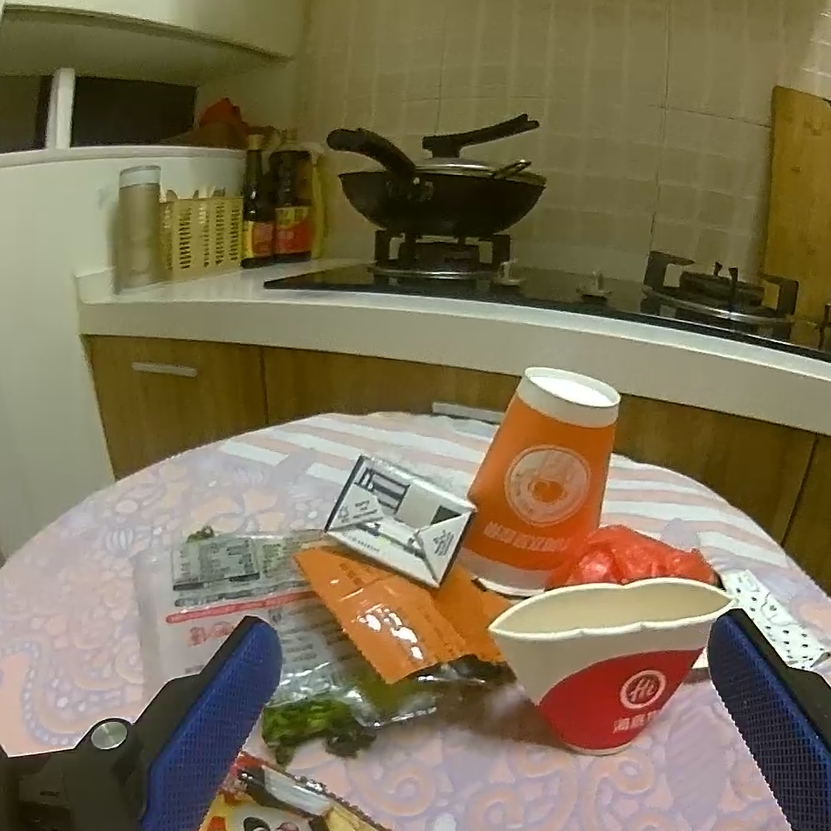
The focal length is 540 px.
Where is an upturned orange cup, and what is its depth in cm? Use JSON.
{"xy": [548, 486], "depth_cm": 27.2}
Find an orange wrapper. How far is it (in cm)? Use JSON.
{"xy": [382, 617], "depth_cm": 20.4}
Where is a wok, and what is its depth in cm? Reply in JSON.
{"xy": [443, 189], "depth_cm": 62.2}
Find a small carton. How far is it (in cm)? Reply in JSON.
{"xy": [400, 517], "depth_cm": 22.6}
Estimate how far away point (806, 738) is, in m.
0.066
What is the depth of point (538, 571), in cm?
29.5
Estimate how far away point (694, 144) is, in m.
0.815
